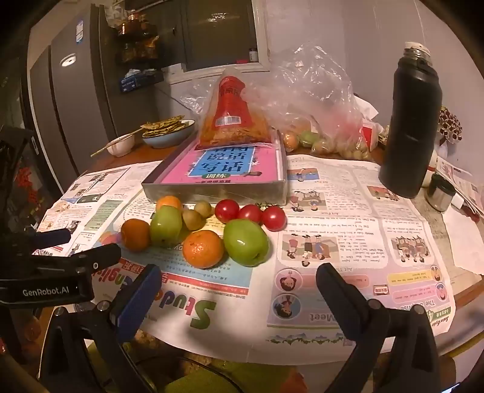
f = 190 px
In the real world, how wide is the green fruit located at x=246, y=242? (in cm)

4.4

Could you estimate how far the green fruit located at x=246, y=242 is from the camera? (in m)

0.172

